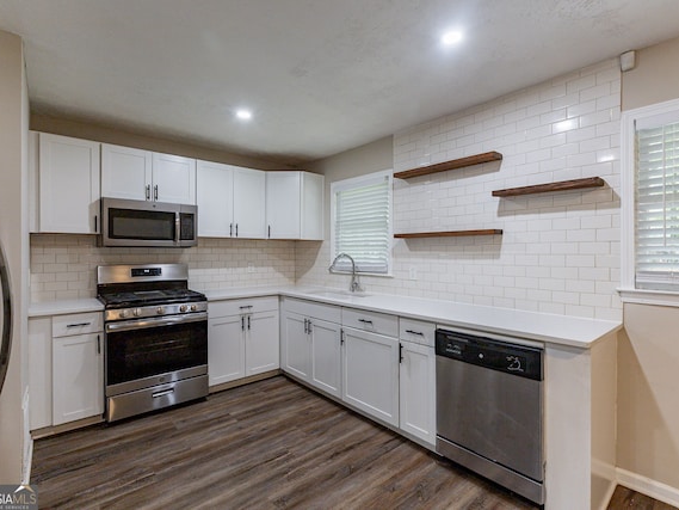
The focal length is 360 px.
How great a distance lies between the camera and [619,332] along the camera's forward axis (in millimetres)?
2097

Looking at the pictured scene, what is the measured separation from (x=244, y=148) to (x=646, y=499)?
4267 millimetres

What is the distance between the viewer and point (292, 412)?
3.06m

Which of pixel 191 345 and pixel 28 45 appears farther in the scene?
pixel 191 345

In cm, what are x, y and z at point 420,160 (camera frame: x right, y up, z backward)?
(73, 85, -320)

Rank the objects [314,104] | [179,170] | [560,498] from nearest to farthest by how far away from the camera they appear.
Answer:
[560,498], [314,104], [179,170]

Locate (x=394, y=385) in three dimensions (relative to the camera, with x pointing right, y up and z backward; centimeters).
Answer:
(41, -97, -266)

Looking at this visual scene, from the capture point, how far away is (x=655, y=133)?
78.6 inches

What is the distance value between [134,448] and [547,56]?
3.70 m

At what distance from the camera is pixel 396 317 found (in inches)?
104

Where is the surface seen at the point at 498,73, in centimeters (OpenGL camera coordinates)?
(102, 117, -228)

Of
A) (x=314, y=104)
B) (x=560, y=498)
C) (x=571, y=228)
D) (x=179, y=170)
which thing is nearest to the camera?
(x=560, y=498)

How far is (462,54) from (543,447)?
2.21m

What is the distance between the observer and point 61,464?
235 centimetres

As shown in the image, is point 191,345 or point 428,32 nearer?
point 428,32

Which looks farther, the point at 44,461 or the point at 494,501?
the point at 44,461

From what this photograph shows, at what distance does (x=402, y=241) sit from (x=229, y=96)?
1903 millimetres

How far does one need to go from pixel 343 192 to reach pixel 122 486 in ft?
10.4

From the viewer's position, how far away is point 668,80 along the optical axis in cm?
194

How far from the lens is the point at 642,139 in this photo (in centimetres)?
204

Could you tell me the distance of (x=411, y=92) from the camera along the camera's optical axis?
2.56 meters

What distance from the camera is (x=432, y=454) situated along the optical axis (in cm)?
245

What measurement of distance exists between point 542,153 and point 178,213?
121 inches
